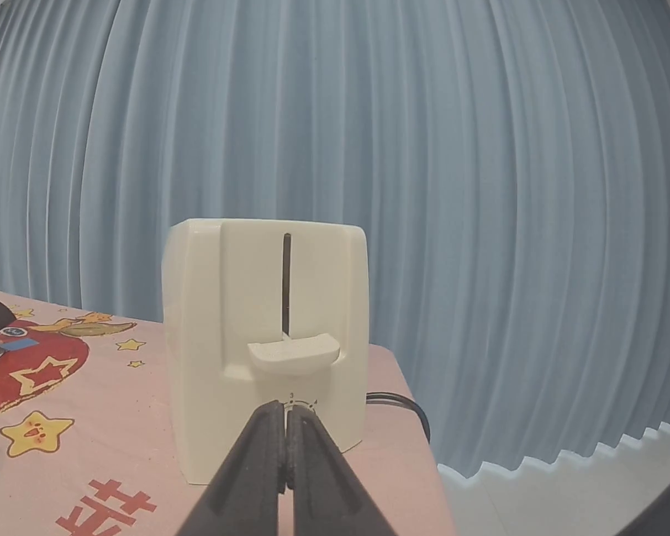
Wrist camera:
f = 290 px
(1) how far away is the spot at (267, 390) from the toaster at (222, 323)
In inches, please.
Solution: 1.8
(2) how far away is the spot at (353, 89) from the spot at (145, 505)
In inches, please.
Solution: 37.1
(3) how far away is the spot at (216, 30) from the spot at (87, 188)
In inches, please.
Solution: 29.6
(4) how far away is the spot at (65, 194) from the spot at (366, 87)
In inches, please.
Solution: 48.5
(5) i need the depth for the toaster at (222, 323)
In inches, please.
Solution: 5.5
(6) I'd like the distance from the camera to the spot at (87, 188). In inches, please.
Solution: 31.6
